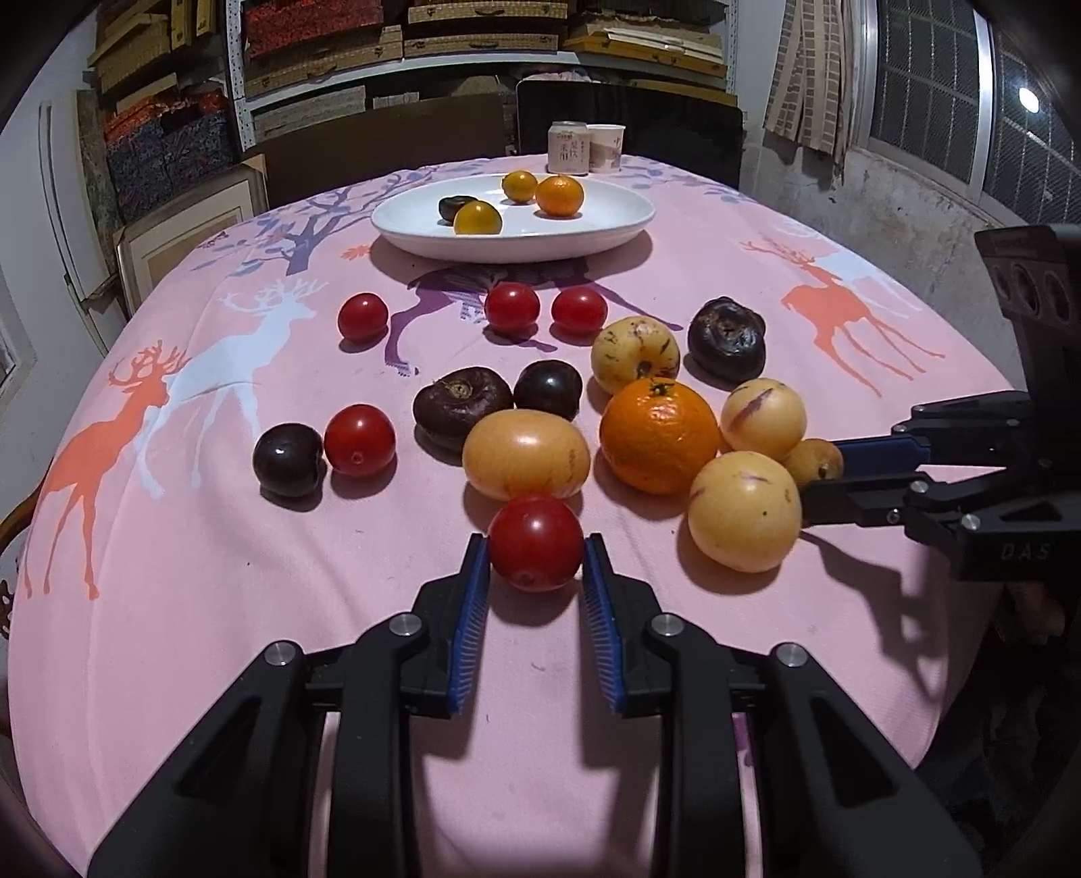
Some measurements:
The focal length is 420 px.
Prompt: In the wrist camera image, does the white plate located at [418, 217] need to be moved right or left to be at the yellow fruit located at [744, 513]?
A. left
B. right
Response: B. right

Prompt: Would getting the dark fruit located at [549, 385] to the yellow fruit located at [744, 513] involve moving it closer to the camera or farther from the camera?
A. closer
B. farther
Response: A. closer

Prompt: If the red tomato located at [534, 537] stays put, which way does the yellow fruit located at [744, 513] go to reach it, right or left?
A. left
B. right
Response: A. left

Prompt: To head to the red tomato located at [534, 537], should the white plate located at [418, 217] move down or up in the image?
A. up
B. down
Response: B. down

